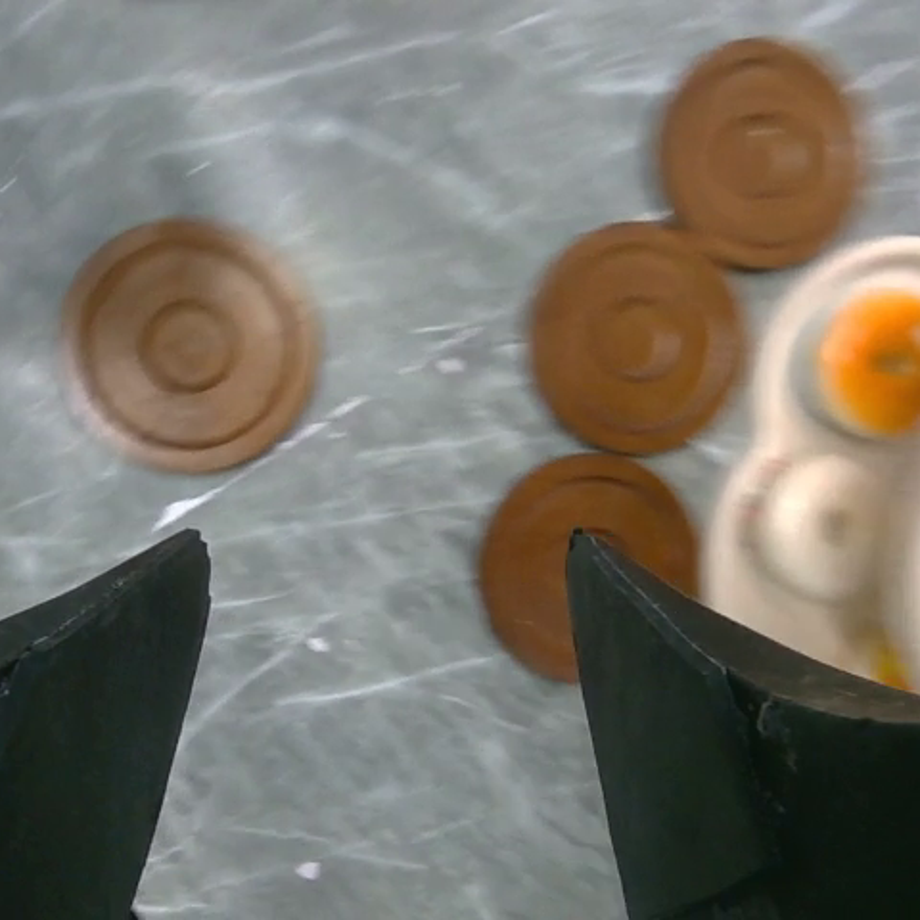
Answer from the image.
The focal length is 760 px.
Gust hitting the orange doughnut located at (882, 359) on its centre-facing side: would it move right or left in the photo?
Right
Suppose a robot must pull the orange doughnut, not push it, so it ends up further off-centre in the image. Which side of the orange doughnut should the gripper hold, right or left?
Right
